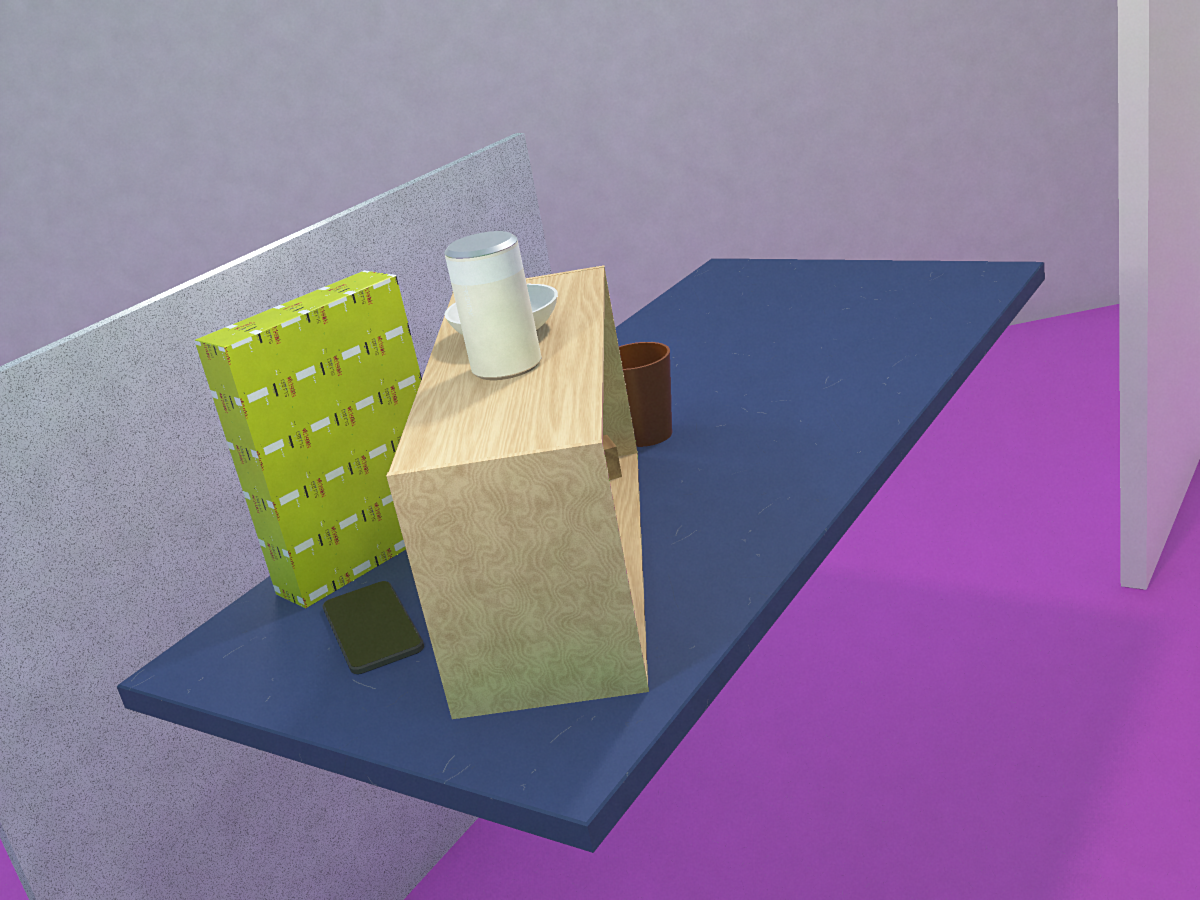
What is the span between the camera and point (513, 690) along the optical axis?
110.6 centimetres

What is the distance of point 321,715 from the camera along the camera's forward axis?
1159 mm

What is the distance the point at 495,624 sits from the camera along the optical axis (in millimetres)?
1078

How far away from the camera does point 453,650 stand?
1089 mm

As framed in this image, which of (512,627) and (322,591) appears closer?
(512,627)

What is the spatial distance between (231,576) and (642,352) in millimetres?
694

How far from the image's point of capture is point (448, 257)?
113.5 cm

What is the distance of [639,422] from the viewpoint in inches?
60.68

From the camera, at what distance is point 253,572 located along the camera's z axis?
6.120 ft

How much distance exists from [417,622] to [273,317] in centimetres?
33.4

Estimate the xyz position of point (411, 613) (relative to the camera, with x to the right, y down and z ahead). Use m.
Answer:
(-0.189, 0.164, 1.295)

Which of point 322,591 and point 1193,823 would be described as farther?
point 1193,823

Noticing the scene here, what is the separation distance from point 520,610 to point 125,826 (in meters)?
0.932

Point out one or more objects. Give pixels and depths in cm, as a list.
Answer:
- cup [648,390]: 152.0 cm
- box [318,427]: 131.1 cm

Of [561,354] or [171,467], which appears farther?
[171,467]

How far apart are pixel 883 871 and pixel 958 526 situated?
1124mm

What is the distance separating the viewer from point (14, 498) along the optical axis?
60.62 inches

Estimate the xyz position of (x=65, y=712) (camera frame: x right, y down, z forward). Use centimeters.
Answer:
(-67.2, 33.0, 162.5)
